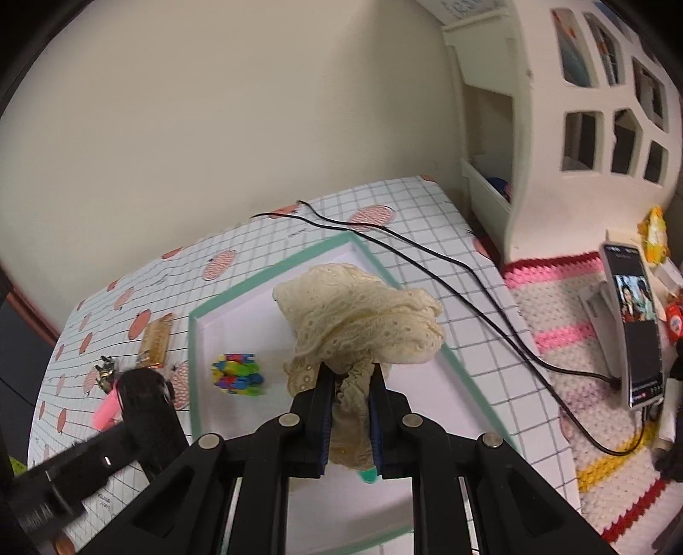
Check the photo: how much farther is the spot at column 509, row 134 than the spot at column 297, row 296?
roughly 9.4 inches
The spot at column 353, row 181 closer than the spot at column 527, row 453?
nope
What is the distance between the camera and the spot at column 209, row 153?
roughly 15.7 inches
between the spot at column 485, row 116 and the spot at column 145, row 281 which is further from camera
the spot at column 145, row 281
